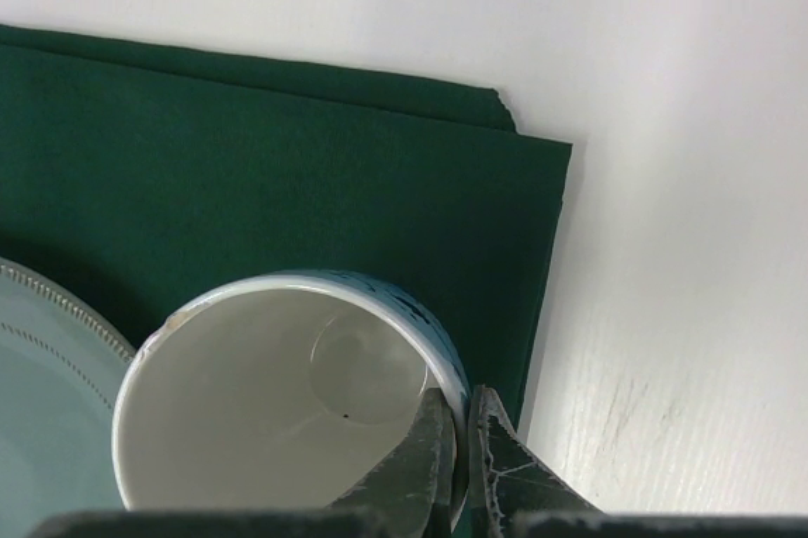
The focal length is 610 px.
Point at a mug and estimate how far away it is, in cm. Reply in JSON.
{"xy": [280, 377], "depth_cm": 19.2}
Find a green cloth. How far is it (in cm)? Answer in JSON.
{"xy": [159, 170], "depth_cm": 24.2}
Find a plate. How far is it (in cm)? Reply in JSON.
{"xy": [2, 360], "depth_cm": 25.2}
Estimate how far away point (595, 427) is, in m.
0.255
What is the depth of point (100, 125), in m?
0.240
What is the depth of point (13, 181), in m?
0.247
